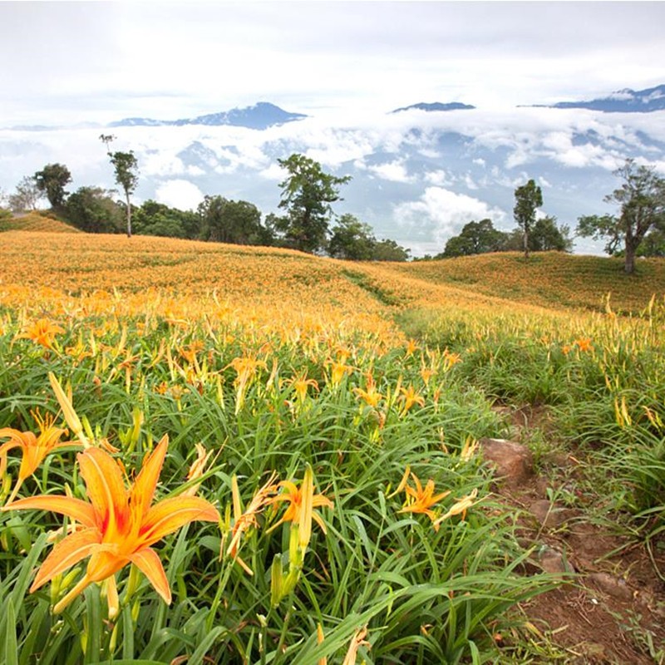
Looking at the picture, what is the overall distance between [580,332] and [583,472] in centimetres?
199

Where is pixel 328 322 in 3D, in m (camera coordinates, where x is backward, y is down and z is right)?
(-4.09, -0.09, -0.03)

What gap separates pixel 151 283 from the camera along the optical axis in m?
16.5

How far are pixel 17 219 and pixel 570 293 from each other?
5370 centimetres

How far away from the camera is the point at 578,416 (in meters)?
2.80

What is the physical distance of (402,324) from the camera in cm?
1000

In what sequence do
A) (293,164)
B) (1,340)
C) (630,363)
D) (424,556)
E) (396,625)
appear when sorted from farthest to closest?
1. (293,164)
2. (630,363)
3. (1,340)
4. (424,556)
5. (396,625)

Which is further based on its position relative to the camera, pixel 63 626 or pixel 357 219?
pixel 357 219

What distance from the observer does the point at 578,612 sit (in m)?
1.57

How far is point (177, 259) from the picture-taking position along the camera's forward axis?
2305 centimetres

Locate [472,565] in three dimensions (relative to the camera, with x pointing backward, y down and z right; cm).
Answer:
(-136, 71, 42)

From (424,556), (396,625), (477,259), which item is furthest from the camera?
(477,259)

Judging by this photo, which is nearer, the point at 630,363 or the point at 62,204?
the point at 630,363

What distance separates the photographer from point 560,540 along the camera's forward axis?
1949mm

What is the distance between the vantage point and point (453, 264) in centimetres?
3594

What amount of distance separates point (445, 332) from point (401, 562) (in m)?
5.87

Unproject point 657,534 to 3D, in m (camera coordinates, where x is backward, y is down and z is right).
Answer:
(-1.89, 0.85, 1.37)

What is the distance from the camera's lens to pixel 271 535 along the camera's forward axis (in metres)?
1.29

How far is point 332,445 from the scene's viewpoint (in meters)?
1.77

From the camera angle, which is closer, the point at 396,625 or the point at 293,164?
the point at 396,625

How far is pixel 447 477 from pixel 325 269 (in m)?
21.5

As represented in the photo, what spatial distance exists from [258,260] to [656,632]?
23871 millimetres

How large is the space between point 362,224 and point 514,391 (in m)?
50.4
